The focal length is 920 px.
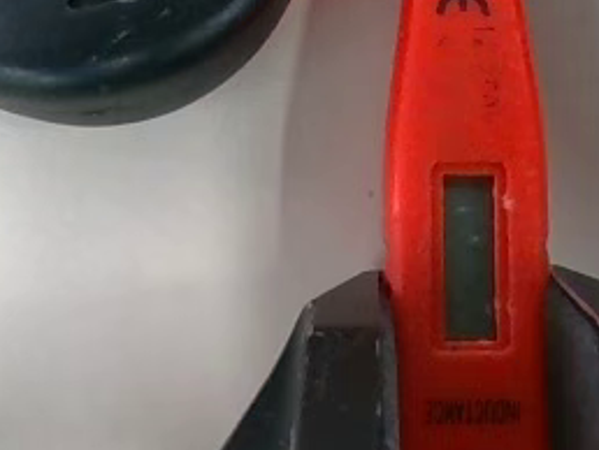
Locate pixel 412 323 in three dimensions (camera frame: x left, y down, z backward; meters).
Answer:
(-0.011, 0.010, -0.090)

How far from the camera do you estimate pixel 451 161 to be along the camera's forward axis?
0.092m

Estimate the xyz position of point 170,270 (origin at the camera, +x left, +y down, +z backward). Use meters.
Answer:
(0.014, 0.005, -0.103)

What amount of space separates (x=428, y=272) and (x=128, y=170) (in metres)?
0.037

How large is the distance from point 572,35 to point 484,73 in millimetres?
17

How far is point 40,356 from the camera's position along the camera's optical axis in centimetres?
10.3

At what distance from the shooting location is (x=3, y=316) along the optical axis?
0.105m

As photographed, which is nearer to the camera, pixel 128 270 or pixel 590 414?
pixel 590 414

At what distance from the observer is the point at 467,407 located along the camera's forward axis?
8.8 cm

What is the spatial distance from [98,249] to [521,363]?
0.157 feet

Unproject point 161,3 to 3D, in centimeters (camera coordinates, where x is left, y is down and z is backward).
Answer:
(1.4, -2.3, -9.8)

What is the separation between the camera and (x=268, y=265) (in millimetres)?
102

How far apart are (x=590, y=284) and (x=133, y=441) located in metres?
0.051

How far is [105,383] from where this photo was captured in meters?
0.102

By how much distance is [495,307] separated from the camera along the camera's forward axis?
89 millimetres

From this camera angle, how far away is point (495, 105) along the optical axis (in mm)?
92

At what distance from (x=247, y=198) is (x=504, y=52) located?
0.106ft

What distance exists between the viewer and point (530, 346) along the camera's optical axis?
89mm

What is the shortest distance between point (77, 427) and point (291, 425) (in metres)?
0.039

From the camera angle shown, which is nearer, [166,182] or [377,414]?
[377,414]

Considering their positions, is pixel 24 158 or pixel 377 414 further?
pixel 24 158
